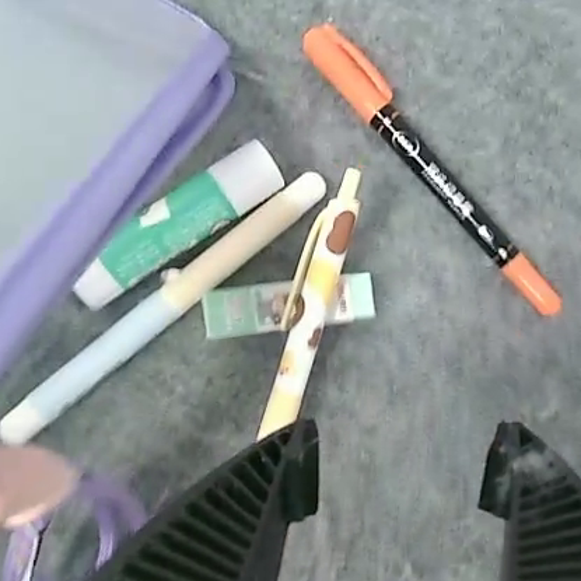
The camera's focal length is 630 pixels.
(1) Tell me if the orange cap seen at <338, 59> would slide into a 0.03 m opening without touching the sides.
Solution: yes
(2) Along its longest axis, how long is the white pen seen at <282, 210>?
Solution: 0.14 m
(3) Before I go further, how long is the orange cap seen at <338, 59>?
Solution: 0.04 m
(4) Estimate the distance between the camera and the orange cap seen at <338, 59>.
Solution: 0.23 m
(5) Across, is the white pen seen at <282, 210> bigger than 0.03 m?
Solution: no
(6) What's the depth of the white pen seen at <282, 210> in this frame?
Solution: 0.23 m
